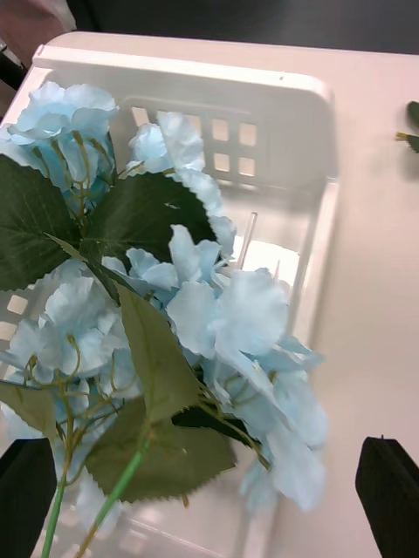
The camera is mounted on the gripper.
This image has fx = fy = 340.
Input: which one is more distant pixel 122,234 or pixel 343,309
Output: pixel 343,309
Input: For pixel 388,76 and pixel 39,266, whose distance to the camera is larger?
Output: pixel 388,76
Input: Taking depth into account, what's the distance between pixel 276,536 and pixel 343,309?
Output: 7.5 inches
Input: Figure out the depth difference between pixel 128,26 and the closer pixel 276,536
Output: 50.4 inches
